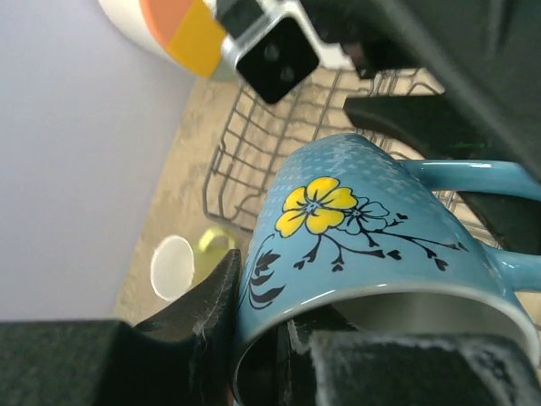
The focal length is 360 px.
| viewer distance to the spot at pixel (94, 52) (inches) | 22.0 |
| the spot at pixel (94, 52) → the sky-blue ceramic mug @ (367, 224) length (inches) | 24.1 |
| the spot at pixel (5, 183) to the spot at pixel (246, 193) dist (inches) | 13.7 |
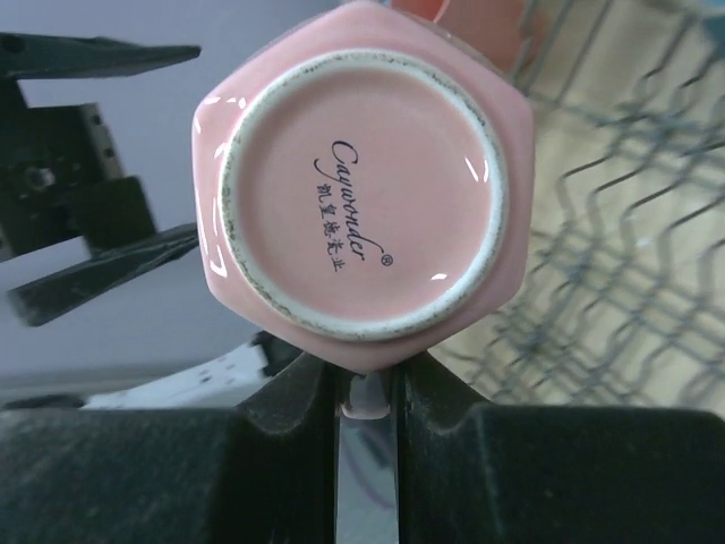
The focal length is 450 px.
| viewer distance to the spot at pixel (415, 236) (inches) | 3.0 |
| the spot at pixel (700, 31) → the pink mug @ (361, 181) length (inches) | 14.4 |
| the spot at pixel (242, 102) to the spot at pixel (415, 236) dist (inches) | 1.4 |
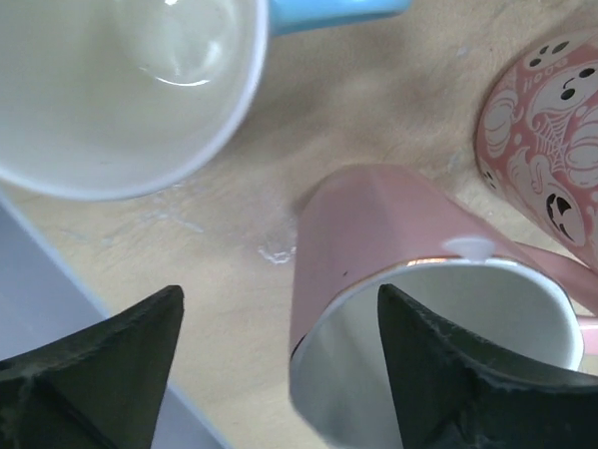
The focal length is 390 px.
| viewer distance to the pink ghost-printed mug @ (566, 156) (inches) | 5.0 |
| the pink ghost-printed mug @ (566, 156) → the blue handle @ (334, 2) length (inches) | 3.7 |
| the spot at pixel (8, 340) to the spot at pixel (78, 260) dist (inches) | 2.2 |
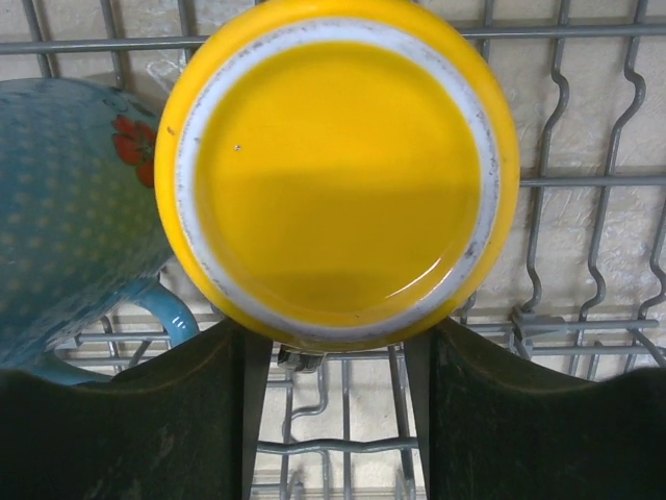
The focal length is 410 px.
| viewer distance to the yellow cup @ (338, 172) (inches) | 3.7 |
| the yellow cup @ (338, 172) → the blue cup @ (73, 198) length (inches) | 2.8 |
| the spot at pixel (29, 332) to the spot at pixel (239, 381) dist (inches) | 2.0 |
